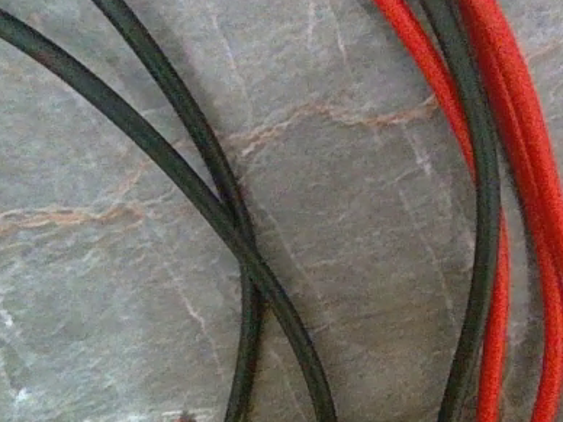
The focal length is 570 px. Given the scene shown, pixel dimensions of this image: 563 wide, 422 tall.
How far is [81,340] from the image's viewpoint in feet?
0.317

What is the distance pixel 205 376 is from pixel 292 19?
0.058 metres

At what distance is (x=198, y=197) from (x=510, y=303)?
0.169ft

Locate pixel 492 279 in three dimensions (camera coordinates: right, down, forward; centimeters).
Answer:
(3.2, 1.0, 8.1)

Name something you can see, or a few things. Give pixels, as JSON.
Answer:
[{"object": "black cable", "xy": [238, 240]}]

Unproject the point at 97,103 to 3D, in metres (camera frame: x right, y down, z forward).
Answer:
(-0.027, -0.016, 0.088)

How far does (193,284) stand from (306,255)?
19 mm

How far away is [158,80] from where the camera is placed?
0.086 meters

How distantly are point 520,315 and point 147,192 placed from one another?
0.062 metres

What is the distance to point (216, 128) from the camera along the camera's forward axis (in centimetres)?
8.8

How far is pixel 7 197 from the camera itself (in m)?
0.094

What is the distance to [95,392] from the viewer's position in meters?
0.098

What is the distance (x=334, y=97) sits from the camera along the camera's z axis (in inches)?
3.35

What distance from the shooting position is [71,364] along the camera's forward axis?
0.320ft

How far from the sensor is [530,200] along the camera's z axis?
8.2 centimetres
